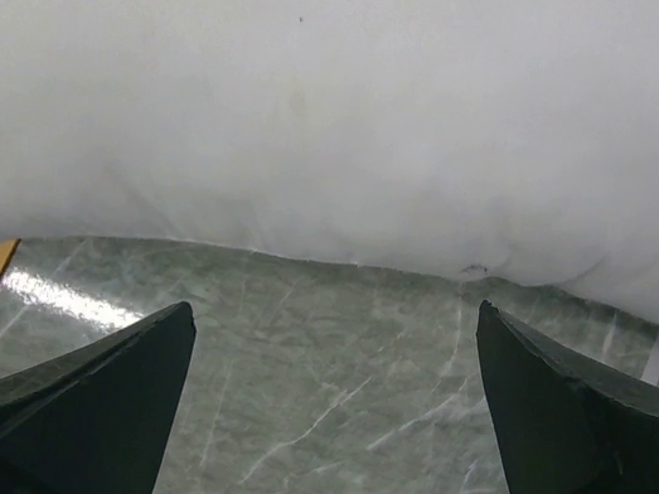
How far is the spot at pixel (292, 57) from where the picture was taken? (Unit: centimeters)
The camera is separated from the spot at pixel (292, 57) by 21.2 centimeters.
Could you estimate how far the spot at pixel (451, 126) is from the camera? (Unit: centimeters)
From where the picture was taken, the spot at pixel (451, 126) is about 22.1 centimeters away.
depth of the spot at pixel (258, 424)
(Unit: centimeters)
The range from the camera to the spot at pixel (258, 424) is 39.0 centimeters.
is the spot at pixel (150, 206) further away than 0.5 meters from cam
no
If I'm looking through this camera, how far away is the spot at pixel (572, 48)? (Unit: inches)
The camera sees the spot at pixel (572, 48) at a depth of 8.3 inches.
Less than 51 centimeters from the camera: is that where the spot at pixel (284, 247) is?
yes
